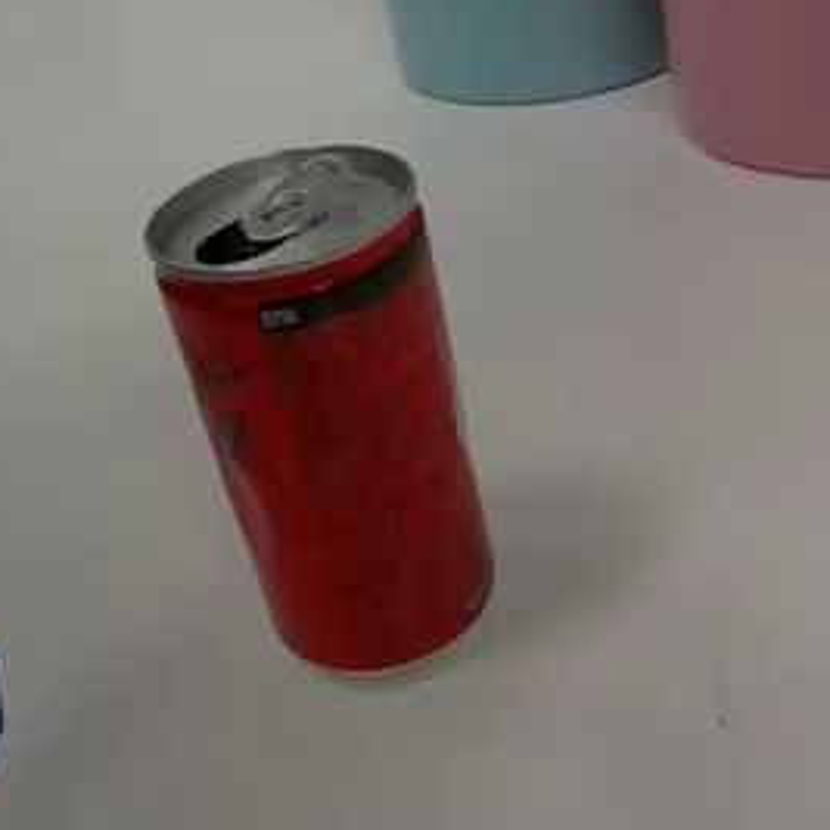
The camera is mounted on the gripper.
### How wide is the can @ (327, 452), so I know how far to open the claw?
4.9 centimeters

